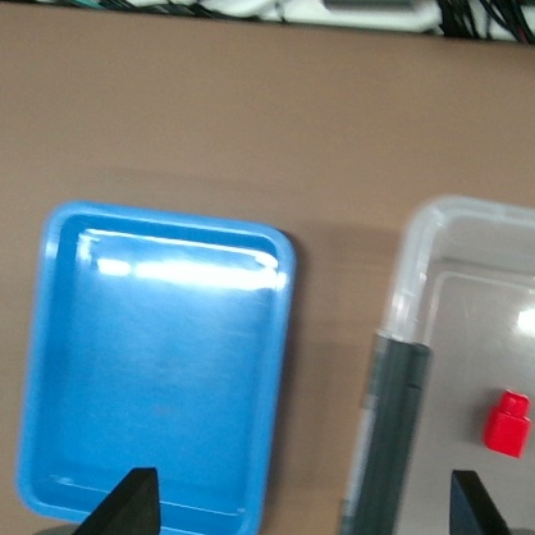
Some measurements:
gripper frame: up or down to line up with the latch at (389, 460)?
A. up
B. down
B. down
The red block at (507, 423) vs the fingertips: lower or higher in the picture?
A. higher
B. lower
A. higher
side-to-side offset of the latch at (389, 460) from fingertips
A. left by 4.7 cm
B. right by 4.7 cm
B. right by 4.7 cm
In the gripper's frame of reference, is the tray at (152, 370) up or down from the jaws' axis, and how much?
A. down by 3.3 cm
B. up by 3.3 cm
A. down by 3.3 cm
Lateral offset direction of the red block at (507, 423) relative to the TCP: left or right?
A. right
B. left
A. right
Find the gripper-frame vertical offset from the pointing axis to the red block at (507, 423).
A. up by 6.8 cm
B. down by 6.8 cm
B. down by 6.8 cm
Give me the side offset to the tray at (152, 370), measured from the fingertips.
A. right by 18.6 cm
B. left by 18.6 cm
B. left by 18.6 cm
